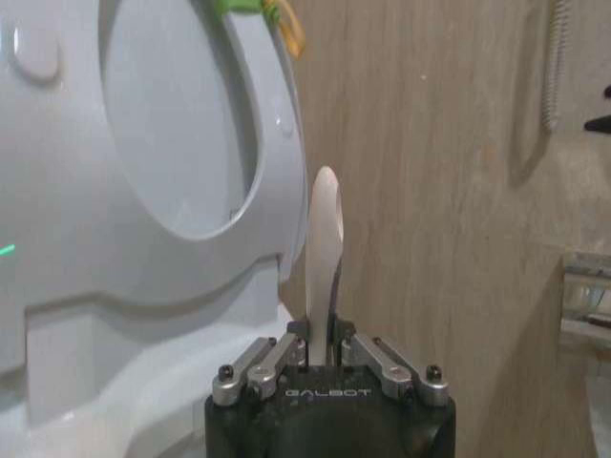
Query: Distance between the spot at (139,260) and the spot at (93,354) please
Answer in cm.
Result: approx 8.0 centimeters
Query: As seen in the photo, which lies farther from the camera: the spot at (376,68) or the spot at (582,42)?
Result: the spot at (376,68)
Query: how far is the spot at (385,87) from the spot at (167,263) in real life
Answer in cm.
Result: They're about 58.3 centimeters apart.
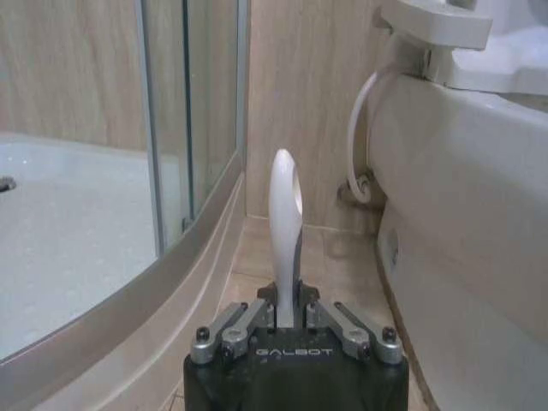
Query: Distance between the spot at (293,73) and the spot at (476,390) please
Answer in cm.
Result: approx 66.9 centimeters
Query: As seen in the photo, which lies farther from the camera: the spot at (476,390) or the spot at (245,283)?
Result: the spot at (245,283)
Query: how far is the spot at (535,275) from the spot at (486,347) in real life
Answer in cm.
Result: They're about 11.4 centimeters apart.
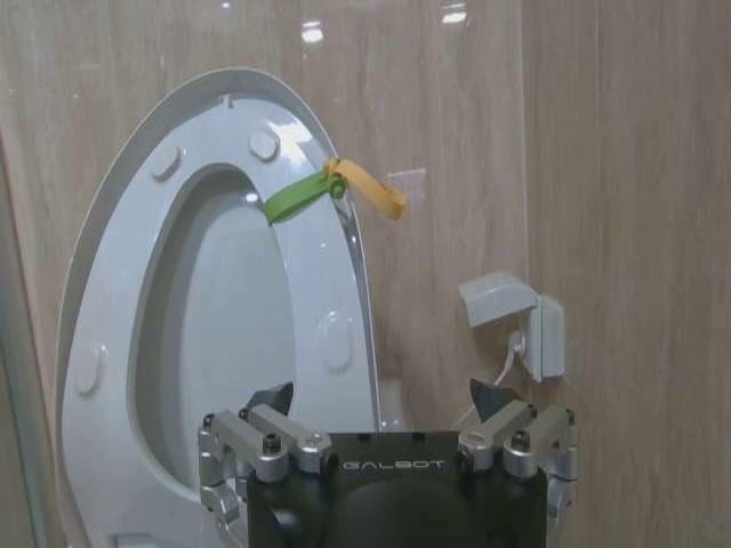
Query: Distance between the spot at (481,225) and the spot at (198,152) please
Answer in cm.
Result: approx 50.9 centimeters
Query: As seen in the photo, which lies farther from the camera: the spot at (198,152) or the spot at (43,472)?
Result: the spot at (43,472)
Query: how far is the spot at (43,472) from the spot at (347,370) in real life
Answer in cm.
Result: They're about 85.8 centimeters apart.
